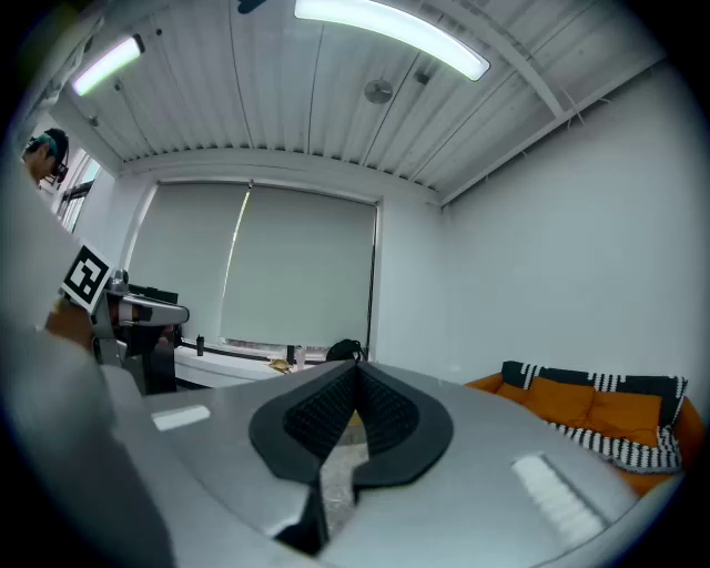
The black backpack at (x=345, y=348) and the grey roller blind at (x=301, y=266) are 102.8cm apart.
